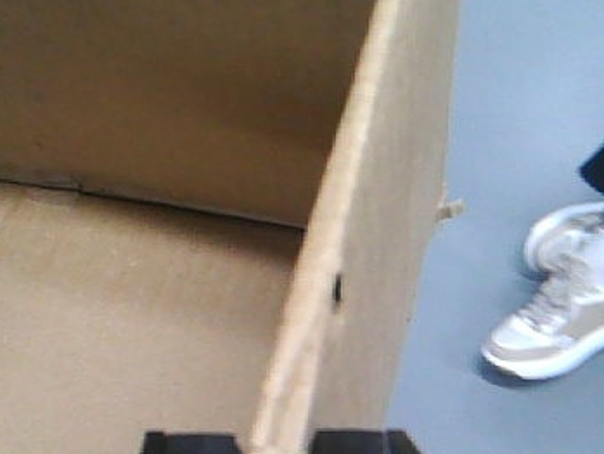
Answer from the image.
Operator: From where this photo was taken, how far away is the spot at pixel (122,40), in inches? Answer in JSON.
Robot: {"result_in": 10.7}
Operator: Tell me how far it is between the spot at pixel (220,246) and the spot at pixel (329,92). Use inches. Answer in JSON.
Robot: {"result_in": 2.9}
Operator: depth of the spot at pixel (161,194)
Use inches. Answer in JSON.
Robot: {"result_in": 12.9}
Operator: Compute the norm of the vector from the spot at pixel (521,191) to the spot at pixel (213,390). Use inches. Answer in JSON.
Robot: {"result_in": 40.4}
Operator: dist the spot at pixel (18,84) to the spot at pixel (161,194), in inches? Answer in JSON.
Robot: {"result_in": 2.6}
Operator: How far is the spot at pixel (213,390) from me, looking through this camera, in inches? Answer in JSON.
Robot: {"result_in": 12.5}
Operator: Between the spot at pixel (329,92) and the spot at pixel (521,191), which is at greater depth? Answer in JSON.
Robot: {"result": "spot at pixel (521,191)"}
